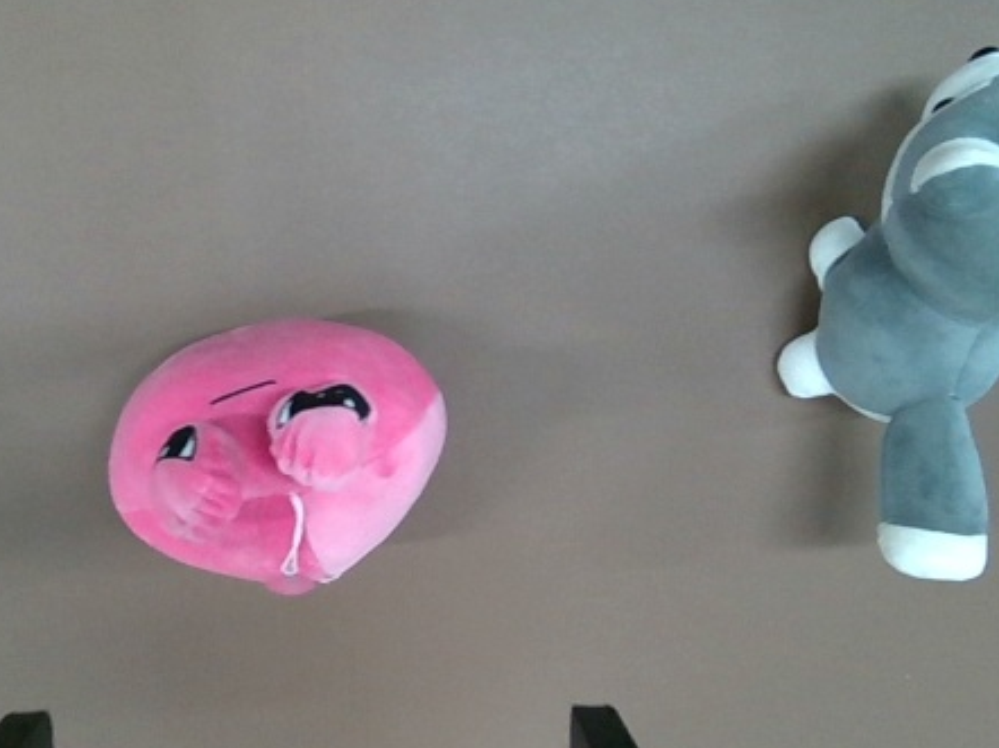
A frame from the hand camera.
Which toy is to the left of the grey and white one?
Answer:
The pink plush toy
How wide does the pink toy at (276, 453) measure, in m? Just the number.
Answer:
0.157
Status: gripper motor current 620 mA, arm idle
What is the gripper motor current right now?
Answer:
620 mA
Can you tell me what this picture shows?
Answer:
A round pink plush toy and a grey and white stuffed animal lie on a plain greyish-brown surface, with two dark gripper tips at the bottom edge.
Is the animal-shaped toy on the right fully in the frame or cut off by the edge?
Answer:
Cut off by the edge
